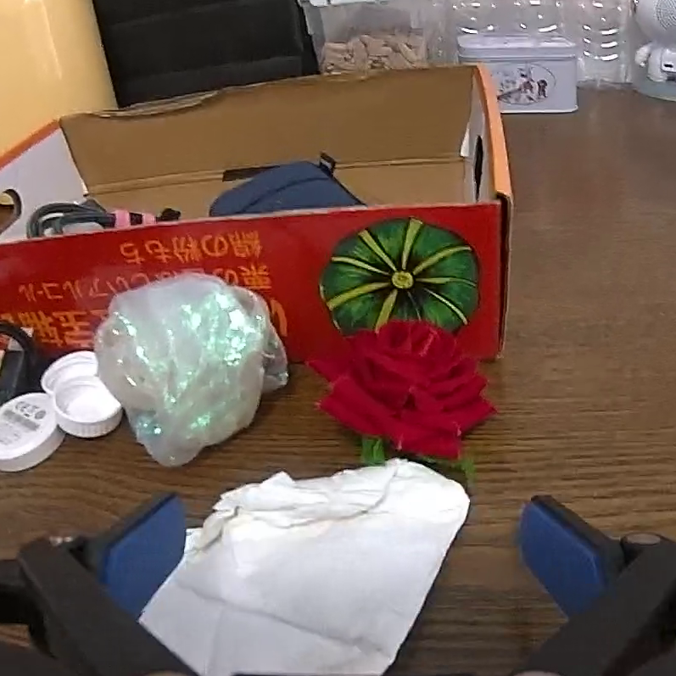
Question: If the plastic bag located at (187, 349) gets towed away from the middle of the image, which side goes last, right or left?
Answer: right

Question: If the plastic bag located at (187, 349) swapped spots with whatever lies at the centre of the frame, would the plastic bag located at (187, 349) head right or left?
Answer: right

